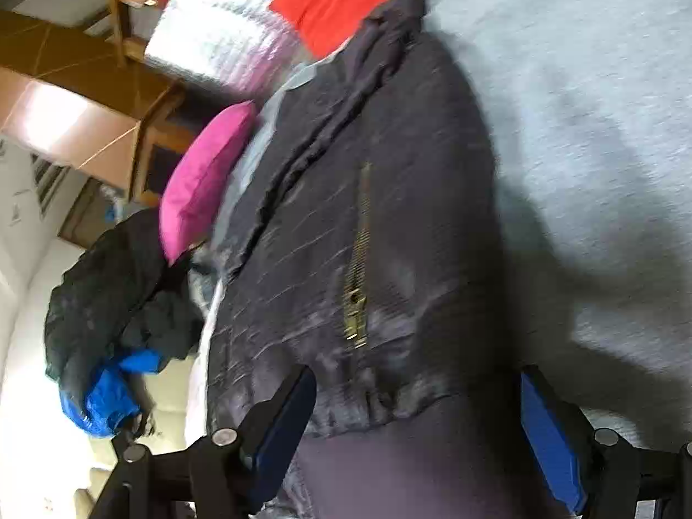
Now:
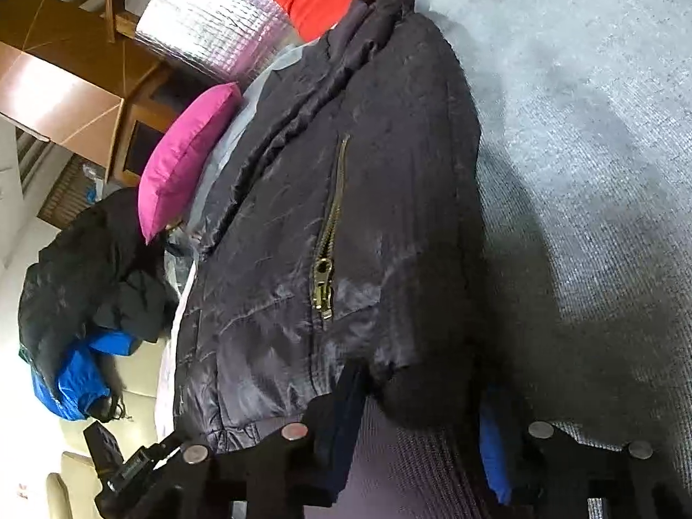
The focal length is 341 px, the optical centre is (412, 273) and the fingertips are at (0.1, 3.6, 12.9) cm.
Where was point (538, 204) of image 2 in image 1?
[555, 239]
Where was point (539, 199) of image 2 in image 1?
[556, 234]
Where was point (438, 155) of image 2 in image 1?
[460, 189]
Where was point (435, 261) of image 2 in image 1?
[468, 297]
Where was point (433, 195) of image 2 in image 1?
[458, 231]
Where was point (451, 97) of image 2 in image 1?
[468, 128]
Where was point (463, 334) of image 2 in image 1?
[493, 363]
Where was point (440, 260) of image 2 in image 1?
[472, 296]
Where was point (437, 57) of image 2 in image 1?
[451, 83]
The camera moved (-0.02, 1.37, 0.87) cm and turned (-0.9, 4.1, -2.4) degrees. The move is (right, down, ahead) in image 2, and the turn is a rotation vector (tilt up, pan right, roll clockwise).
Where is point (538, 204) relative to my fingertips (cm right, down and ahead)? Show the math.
Match in image 1: (555, 239)
Lens distortion: small
With the camera's turn undone = (555, 239) rotated by (0.9, -4.1, 2.4) degrees = (529, 240)
Parallax in y = 240 - 204 = 36 px
Pixels from centre = 240 - 273 = -33 px
Depth = (focal length · move down - pixels from centre · move ahead) / parallax = (341 · 1.37 - (-33) · 0.87) / 36 = (467.17 - (-28.71)) / 36 = 495.88 / 36 = 13.8 cm
Right of the camera ≈ 5.4 cm
Down from the camera ≈ -3.0 cm
From the fingertips = (right, down, depth) - fingertips = (5.4, -3.0, 13.8) - (0.1, 3.6, 12.9) = (5.3, -6.6, 0.9) cm
Between the fingers? no
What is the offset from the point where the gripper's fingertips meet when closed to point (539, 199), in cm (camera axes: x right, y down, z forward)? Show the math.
Match in image 1: (556, 234)
Lens distortion: small
With the camera's turn undone = (556, 234) rotated by (0.9, -4.1, 2.4) degrees = (530, 235)
Parallax in y = 235 - 199 = 36 px
Pixels from centre = 235 - 273 = -38 px
Depth = (focal length · move down - pixels from centre · move ahead) / parallax = (341 · 1.37 - (-38) · 0.87) / 36 = (467.17 - (-33.06)) / 36 = 500.23 / 36 = 13.9 cm
Right of the camera ≈ 5.6 cm
Down from the camera ≈ -3.3 cm
From the fingertips = (right, down, depth) - fingertips = (5.6, -3.3, 13.9) - (0.1, 3.6, 12.9) = (5.5, -6.9, 1.0) cm
Between the fingers? no
